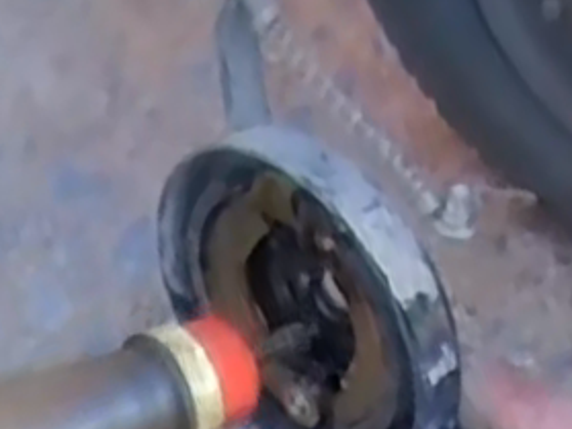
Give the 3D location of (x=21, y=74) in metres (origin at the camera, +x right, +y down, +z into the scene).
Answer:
(-0.115, -0.060, 0.588)

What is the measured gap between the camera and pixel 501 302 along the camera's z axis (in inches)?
20.68

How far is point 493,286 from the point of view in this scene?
528 millimetres

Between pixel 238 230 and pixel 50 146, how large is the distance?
20.6 cm

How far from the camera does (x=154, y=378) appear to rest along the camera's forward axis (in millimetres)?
337

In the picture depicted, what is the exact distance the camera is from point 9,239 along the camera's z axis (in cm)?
54.9

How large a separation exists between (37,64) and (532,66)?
0.239 meters

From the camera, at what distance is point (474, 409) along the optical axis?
355 millimetres

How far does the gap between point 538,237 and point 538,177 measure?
49mm

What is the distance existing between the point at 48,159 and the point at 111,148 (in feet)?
0.089

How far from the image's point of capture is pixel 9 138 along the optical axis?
1.881ft

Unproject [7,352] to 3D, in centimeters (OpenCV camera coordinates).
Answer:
(-11.0, 5.4, 52.8)

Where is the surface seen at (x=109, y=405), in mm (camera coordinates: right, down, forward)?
(-43, 47, 328)

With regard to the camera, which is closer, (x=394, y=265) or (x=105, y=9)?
(x=394, y=265)

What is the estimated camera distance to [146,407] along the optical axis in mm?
332

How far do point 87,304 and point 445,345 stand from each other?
0.745 feet

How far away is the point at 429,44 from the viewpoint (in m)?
0.458

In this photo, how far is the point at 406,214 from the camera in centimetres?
34.4

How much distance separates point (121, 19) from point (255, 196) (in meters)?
0.243
